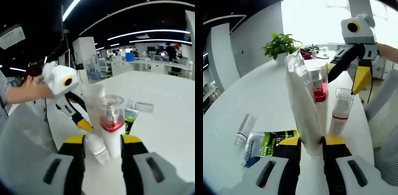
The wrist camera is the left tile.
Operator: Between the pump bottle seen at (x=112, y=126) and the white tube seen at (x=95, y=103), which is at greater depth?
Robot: The white tube.
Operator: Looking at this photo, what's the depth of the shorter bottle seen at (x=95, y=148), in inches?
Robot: 5.5in.
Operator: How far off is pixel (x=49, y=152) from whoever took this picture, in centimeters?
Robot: 22.1cm.
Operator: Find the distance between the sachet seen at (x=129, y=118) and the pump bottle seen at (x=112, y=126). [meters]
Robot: 0.204m.
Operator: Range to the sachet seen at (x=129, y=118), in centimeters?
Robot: 30.5cm.
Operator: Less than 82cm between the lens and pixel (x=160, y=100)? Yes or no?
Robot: Yes.
